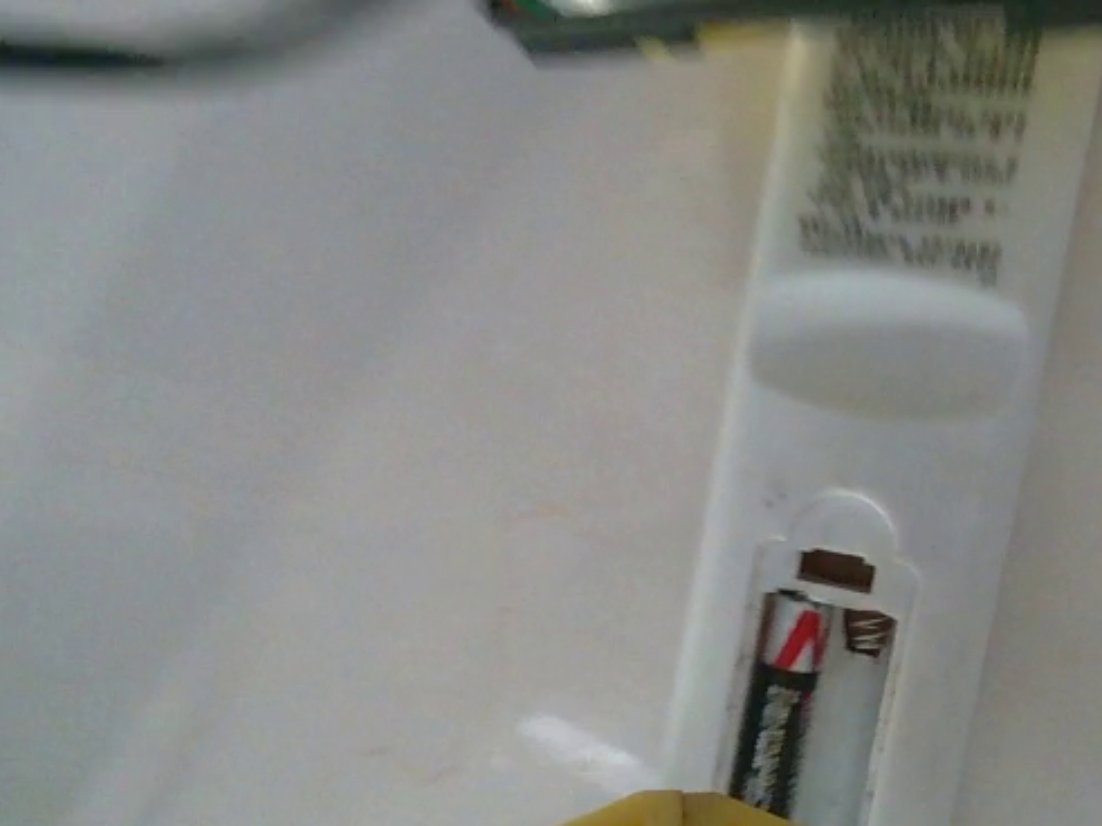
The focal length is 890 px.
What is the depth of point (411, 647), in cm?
18.6
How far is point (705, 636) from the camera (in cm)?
14.7
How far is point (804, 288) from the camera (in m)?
0.140
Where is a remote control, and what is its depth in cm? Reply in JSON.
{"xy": [905, 364], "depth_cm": 13.5}
